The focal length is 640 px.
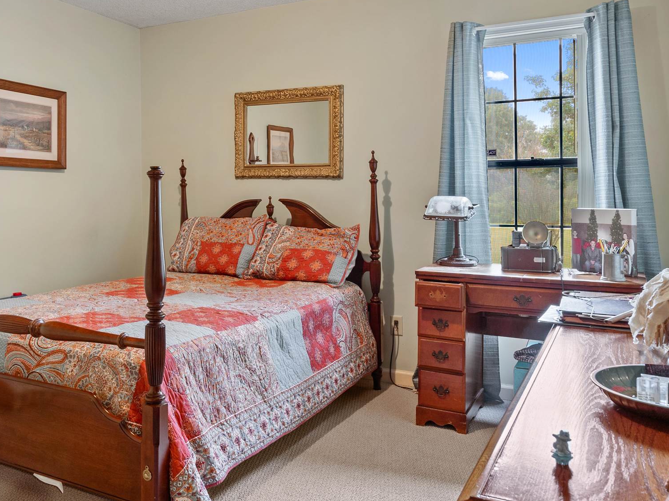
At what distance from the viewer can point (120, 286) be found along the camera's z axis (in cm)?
366

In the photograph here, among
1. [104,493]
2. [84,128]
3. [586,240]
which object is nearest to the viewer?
[104,493]

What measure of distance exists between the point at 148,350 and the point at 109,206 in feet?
8.79

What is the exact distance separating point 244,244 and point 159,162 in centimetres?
123

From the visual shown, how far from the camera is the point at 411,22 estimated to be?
396 cm

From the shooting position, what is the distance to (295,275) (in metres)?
3.92

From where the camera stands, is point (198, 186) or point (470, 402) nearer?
point (470, 402)

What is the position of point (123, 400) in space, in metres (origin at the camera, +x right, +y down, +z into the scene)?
(-0.72, 0.50, 2.20)

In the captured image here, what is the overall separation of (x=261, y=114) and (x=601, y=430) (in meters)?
3.71

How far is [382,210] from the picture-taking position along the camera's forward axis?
13.7ft

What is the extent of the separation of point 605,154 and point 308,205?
5.94 ft

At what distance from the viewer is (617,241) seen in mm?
3134

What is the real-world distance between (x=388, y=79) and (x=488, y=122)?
0.67 meters

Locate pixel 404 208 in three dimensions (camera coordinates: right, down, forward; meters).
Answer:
(0.43, -0.28, 4.13)

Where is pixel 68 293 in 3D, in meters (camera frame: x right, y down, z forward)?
(-1.42, 0.23, 3.35)

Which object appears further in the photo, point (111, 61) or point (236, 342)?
point (111, 61)

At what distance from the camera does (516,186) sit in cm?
391

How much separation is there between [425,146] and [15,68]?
8.50 ft

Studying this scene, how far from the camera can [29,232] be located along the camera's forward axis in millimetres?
3847

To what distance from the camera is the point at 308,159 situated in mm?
4336

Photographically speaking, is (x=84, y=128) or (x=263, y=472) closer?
(x=263, y=472)

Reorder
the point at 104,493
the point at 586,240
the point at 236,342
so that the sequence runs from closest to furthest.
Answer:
the point at 104,493
the point at 236,342
the point at 586,240

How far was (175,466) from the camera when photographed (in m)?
2.20
